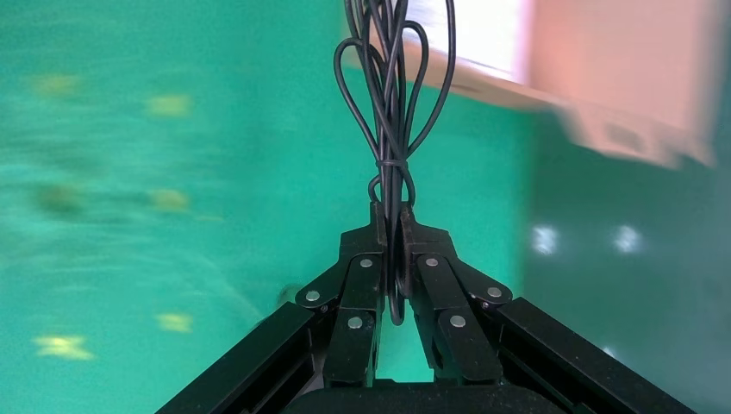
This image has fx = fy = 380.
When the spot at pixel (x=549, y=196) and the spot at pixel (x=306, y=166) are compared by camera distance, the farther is the spot at pixel (x=549, y=196).
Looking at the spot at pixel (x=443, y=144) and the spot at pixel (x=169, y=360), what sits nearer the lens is the spot at pixel (x=169, y=360).
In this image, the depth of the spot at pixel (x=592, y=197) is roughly 0.341 m.
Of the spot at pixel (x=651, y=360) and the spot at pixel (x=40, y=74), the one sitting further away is the spot at pixel (x=651, y=360).
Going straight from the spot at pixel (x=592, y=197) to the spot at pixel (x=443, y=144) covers 0.172 m.
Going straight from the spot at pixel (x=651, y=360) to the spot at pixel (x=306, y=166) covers 0.417 m.
